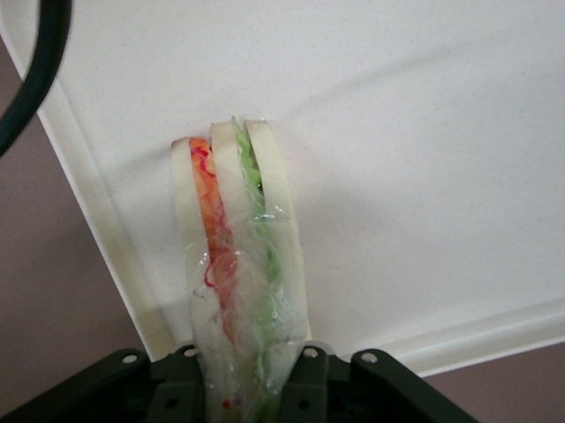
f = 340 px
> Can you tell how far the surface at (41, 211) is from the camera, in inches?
about 7.5 in
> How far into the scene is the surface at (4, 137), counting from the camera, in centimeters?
about 18.0 cm
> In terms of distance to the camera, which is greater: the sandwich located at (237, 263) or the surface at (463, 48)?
the surface at (463, 48)
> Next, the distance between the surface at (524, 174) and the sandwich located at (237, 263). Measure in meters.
about 0.160 m
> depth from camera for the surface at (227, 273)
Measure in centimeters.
about 11.9 cm
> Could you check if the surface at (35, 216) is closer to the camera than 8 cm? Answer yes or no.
no
